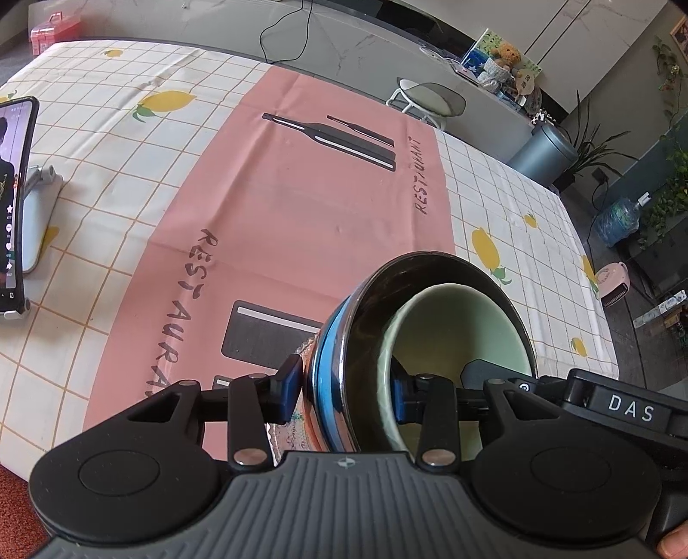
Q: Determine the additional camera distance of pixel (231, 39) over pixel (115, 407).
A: 88.7 centimetres
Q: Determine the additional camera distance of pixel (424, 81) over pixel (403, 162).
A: 78.8 centimetres
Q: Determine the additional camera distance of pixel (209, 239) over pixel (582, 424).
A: 16.6 centimetres
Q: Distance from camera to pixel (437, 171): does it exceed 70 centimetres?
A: no
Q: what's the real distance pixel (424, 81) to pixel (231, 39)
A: 87.6 centimetres
